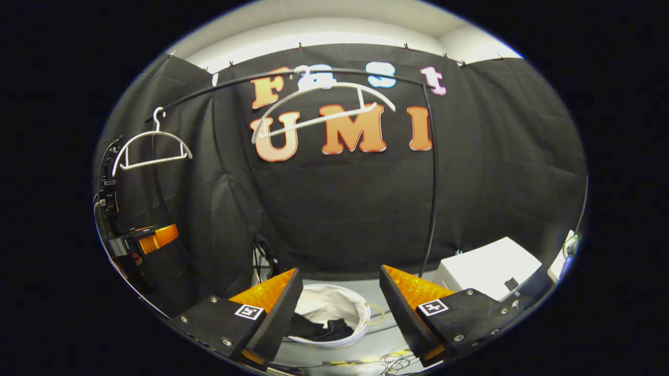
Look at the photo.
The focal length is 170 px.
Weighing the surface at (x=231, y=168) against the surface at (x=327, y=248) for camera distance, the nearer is the surface at (x=231, y=168).
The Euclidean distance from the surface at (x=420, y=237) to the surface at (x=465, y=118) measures 107.1 cm.
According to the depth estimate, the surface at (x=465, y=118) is 82.2 cm from the camera.
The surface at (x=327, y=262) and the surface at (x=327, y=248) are 16.0 cm apart.
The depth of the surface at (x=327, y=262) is 120.2 cm.
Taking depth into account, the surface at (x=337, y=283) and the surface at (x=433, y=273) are 84.6 cm apart.
